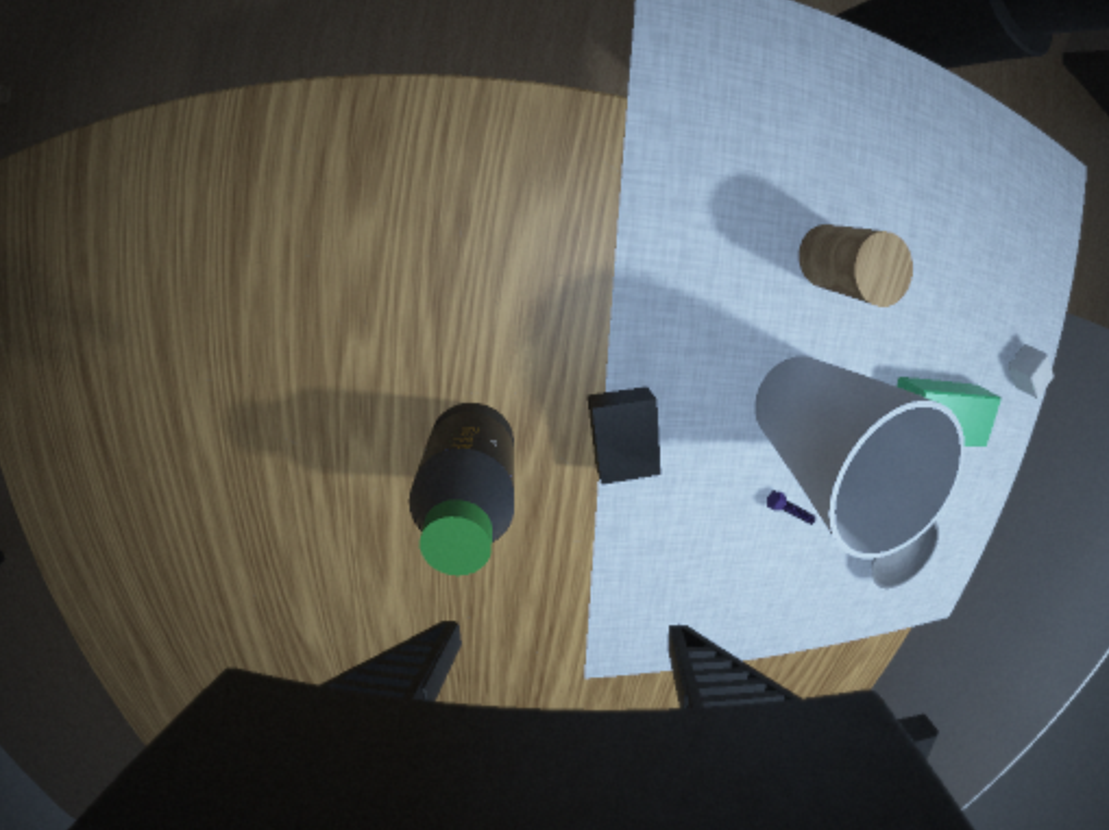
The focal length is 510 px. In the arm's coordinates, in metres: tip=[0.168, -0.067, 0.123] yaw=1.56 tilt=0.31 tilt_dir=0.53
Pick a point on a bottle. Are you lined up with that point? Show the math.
Bottle: pixel (465, 489)
Where the gripper would land: (532, 383)
Gap right in the image ≈ -0.033 m
Gap up in the image ≈ -0.016 m
Image right, in the arm's axes = (cos(yaw), sin(yaw)) = (cos(1.56), sin(1.56)) = (0.011, 1.000)
Image up, in the arm's axes = (-sin(yaw), cos(yaw)) = (-1.000, 0.011)
Move = gap right * image right + gap up * image up = -0.033 * (0.011, 1.000) + (-0.016) * (-1.000, 0.011) = (0.016, -0.033) m
New position = tip + move = (0.168, -0.067) + (0.016, -0.033) = (0.184, -0.100) m
Distance to move = sqrt(0.016^2 + (-0.033)^2) = 0.037 m
Lined up (within 0.02 m)? 0.037 >= 0.02, so no
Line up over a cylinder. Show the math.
Cylinder: pixel (857, 262)
Where the gripper would land: (532, 383)
Gap right in the image ≈ 0.157 m
Gap up in the image ≈ 0.079 m
Image right, in the arm's axes = (cos(yaw), sin(yaw)) = (cos(1.56), sin(1.56)) = (0.011, 1.000)
Image up, in the arm's axes = (-sin(yaw), cos(yaw)) = (-1.000, 0.011)
Move = gap right * image right + gap up * image up = 0.157 * (0.011, 1.000) + 0.079 * (-1.000, 0.011) = (-0.077, 0.158) m
New position = tip + move = (0.168, -0.067) + (-0.077, 0.158) = (0.091, 0.091) m
Distance to move = sqrt((-0.077)^2 + 0.158^2) = 0.176 m
Lined up already (within 0.02 m)? 0.176 >= 0.02, so no
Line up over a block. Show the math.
Block: pixel (624, 434)
Where the gripper would land: (532, 383)
Gap right in the image ≈ 0.048 m
Gap up in the image ≈ -0.024 m
Image right, in the arm's axes = (cos(yaw), sin(yaw)) = (cos(1.56), sin(1.56)) = (0.011, 1.000)
Image up, in the arm's axes = (-sin(yaw), cos(yaw)) = (-1.000, 0.011)
Move = gap right * image right + gap up * image up = 0.048 * (0.011, 1.000) + (-0.024) * (-1.000, 0.011) = (0.025, 0.048) m
New position = tip + move = (0.168, -0.067) + (0.025, 0.048) = (0.193, -0.019) m
Distance to move = sqrt(0.025^2 + 0.048^2) = 0.054 m
Lined up already (within 0.02 m)? 0.054 >= 0.02, so no
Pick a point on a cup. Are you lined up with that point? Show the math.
Cup: pixel (885, 469)
Where the gripper would land: (532, 383)
Gap right in the image ≈ 0.195 m
Gap up in the image ≈ -0.035 m
Image right, in the arm's axes = (cos(yaw), sin(yaw)) = (cos(1.56), sin(1.56)) = (0.011, 1.000)
Image up, in the arm's axes = (-sin(yaw), cos(yaw)) = (-1.000, 0.011)
Move = gap right * image right + gap up * image up = 0.195 * (0.011, 1.000) + (-0.035) * (-1.000, 0.011) = (0.037, 0.195) m
New position = tip + move = (0.168, -0.067) + (0.037, 0.195) = (0.205, 0.128) m
Distance to move = sqrt(0.037^2 + 0.195^2) = 0.198 m
Lined up (within 0.02 m)? 0.198 >= 0.02, so no
